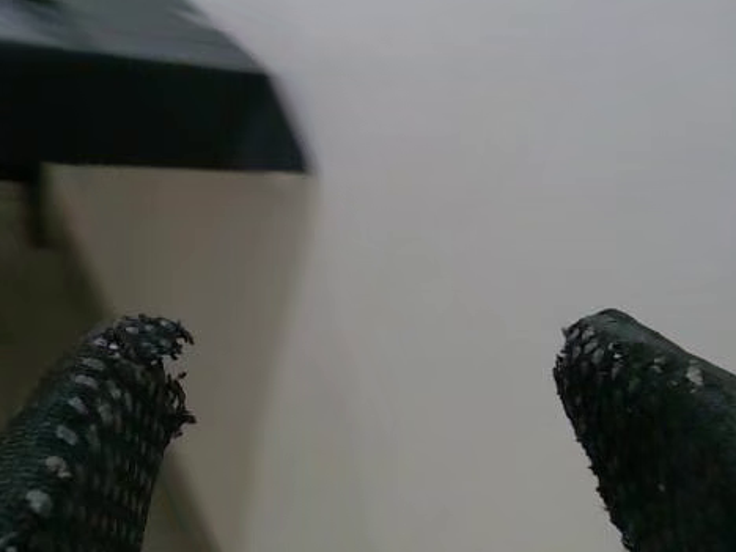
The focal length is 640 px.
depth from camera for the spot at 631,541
8.8 centimeters
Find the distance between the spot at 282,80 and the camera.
62.7 centimeters
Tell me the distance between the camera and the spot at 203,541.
86.5 centimeters
